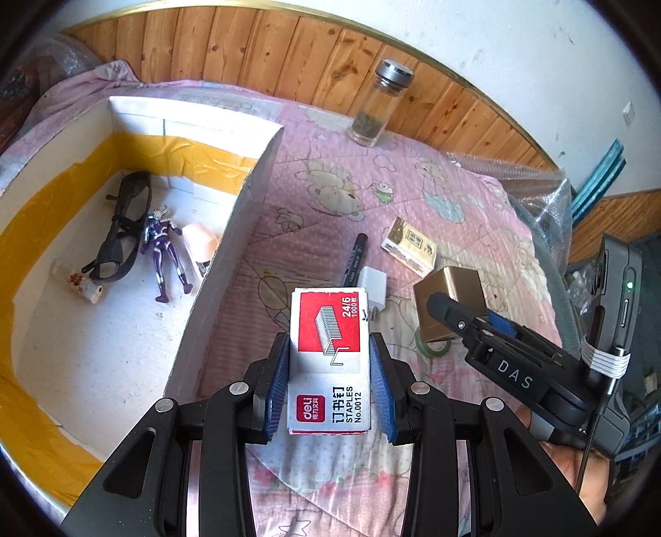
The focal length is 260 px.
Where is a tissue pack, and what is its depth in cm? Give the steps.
Location: (409, 246)
Edges: (387, 230), (434, 265)
Apparent size = √((434 − 387)² + (265 − 230)²) = 59 px
Actual size ≈ 7.6 cm
Distance = focal length × actual size ÷ apparent size = 260 × 7.6 ÷ 59 = 33.5 cm
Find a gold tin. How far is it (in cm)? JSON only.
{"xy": [467, 286], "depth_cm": 17.7}
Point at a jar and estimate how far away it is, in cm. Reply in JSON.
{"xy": [378, 110], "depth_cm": 40.3}
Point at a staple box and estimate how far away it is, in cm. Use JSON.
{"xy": [329, 355], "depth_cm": 10.9}
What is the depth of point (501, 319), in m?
0.18
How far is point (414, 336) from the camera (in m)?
0.27
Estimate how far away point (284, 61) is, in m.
0.40
